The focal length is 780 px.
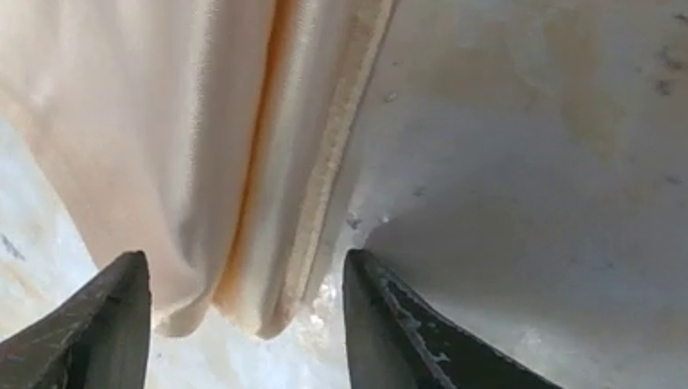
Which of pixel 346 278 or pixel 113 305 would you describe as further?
pixel 346 278

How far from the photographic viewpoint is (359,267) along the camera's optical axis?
0.13 m

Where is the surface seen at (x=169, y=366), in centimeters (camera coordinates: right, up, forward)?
(-4.9, -4.8, 21.5)

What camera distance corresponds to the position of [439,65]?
0.12 meters

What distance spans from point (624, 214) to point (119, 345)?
0.244 feet

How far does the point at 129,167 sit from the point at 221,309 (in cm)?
3.8

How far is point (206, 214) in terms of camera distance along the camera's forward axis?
14.8cm

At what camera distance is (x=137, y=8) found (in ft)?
0.48

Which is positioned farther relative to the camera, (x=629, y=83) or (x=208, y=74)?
(x=208, y=74)

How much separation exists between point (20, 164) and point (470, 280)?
13.8cm

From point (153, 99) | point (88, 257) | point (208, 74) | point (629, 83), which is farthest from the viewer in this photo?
point (88, 257)

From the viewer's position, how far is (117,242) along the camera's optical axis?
0.18 metres

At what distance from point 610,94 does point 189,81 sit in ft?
0.22

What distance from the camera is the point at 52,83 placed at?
0.18 metres

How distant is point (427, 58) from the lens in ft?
0.40

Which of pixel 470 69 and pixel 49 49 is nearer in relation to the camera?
pixel 470 69

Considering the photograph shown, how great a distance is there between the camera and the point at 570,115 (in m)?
0.11

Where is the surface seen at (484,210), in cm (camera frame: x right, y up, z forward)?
(2.2, -0.3, 13.0)

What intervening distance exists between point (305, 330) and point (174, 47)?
7.1 cm

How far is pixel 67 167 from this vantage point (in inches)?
7.29

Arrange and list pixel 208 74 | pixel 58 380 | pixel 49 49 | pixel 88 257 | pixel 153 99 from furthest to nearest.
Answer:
pixel 88 257
pixel 49 49
pixel 153 99
pixel 208 74
pixel 58 380

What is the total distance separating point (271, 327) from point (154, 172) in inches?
1.66

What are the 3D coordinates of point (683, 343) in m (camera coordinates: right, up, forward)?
(0.050, -0.022, 0.121)
